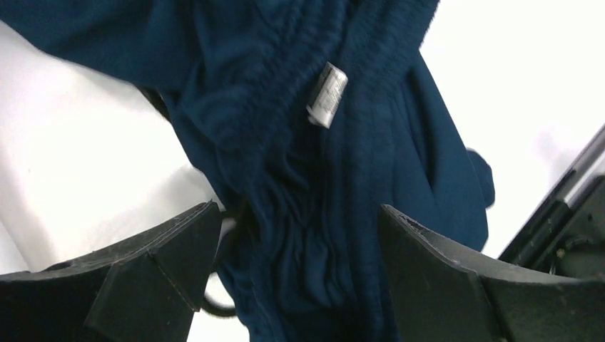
(1) Check whether the navy shorts at (314, 164) sits less than 0.13 metres away from the jaw tips. Answer yes or no.
Solution: yes
